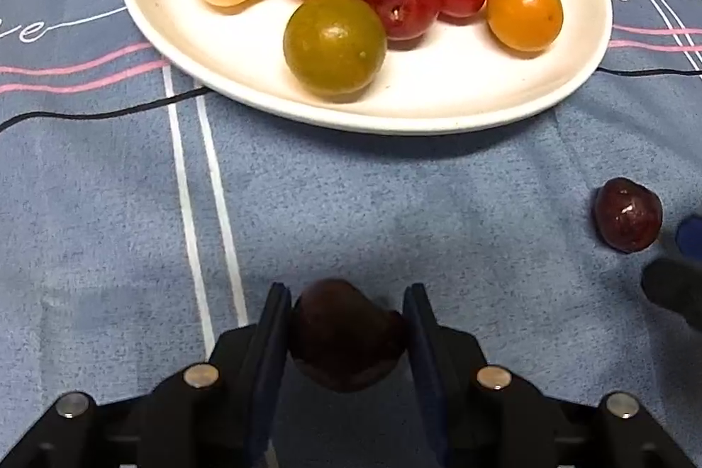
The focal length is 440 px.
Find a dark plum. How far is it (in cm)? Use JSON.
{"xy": [345, 337], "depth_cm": 10.4}
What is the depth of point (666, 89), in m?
0.199
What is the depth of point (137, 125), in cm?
16.8
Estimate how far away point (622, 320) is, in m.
0.144
